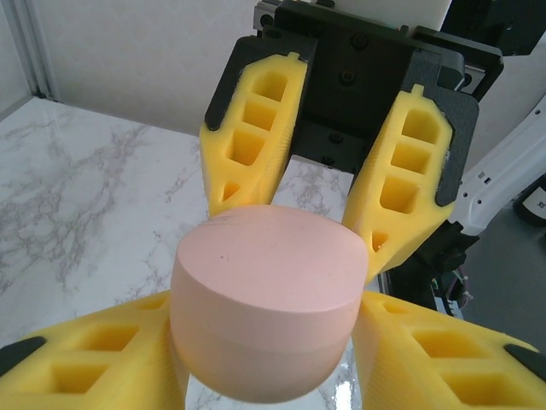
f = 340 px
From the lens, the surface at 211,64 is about 66.8 centimetres away.
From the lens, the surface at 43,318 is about 38.7 centimetres away.
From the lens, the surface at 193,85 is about 70.3 centimetres away.
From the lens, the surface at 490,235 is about 67.7 centimetres away.
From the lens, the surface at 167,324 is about 6.9 centimetres away.
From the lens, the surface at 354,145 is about 15.2 centimetres away.
